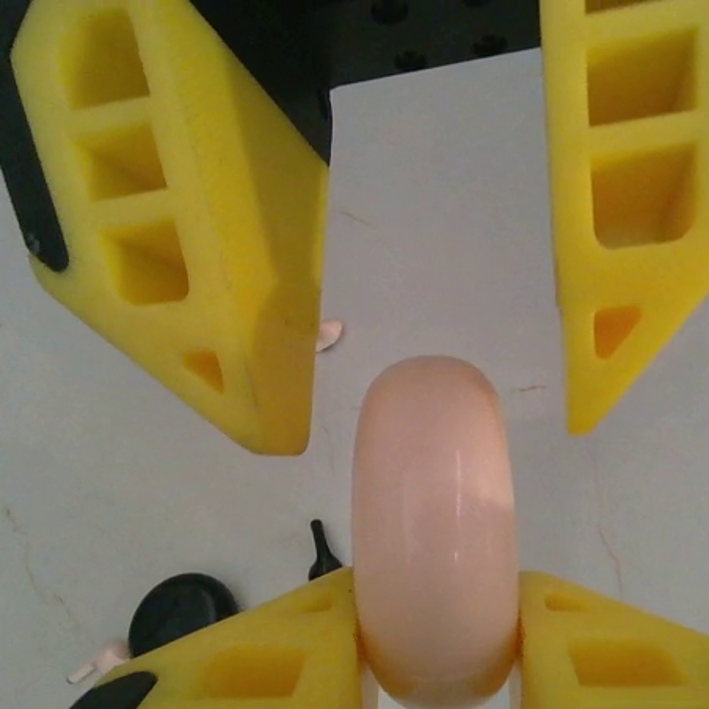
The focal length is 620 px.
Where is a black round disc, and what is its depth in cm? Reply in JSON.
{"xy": [184, 604], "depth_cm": 27.6}
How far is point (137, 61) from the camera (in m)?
0.07
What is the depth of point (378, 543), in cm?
6.6
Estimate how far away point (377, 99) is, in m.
0.44
